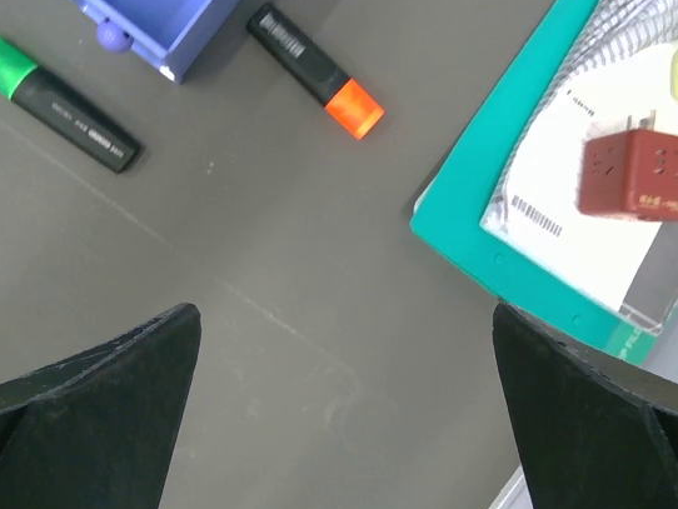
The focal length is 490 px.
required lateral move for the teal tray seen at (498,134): right
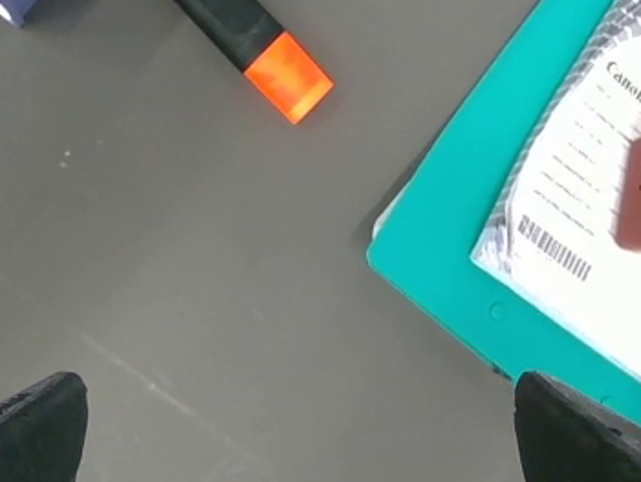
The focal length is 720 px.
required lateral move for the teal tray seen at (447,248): right
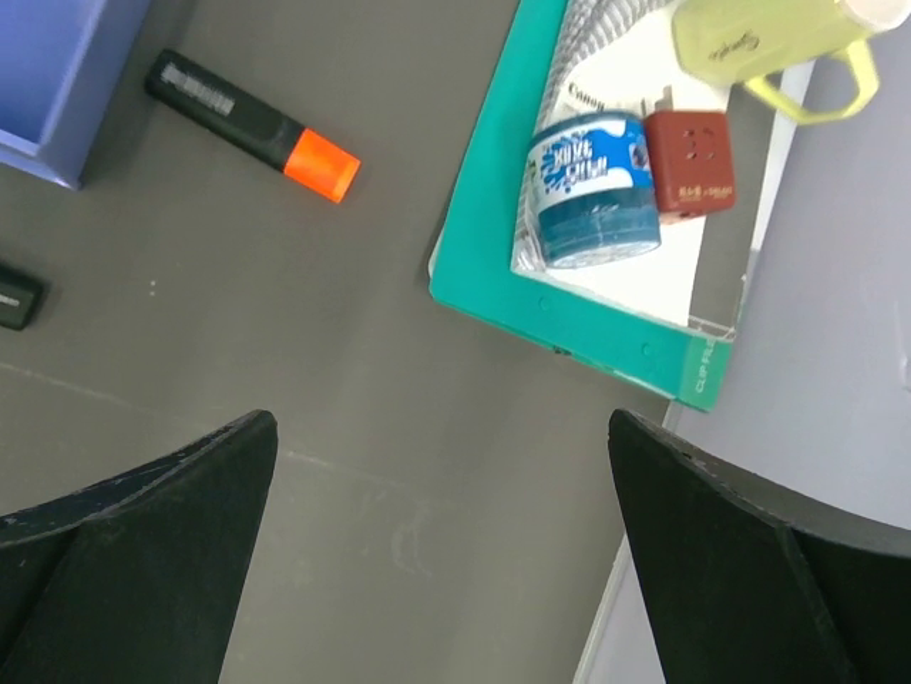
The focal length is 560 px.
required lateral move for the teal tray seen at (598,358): right
